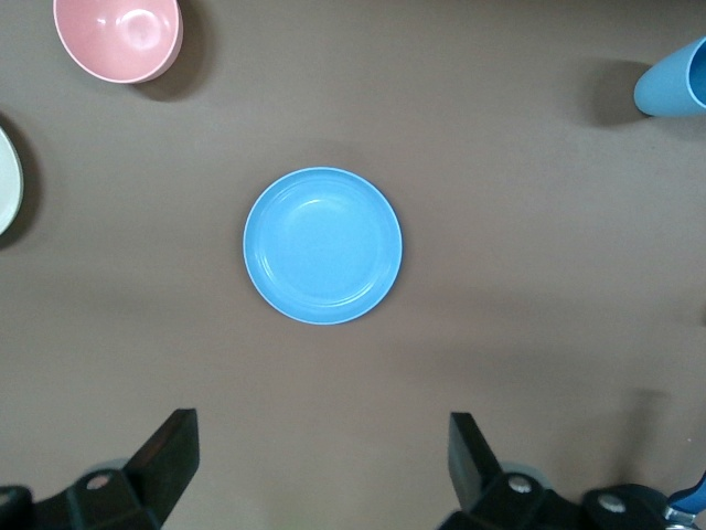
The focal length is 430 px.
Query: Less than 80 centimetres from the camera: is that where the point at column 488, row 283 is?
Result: Yes
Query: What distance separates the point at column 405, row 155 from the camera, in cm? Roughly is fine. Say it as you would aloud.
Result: Fifty-three centimetres
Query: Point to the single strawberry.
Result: Not found
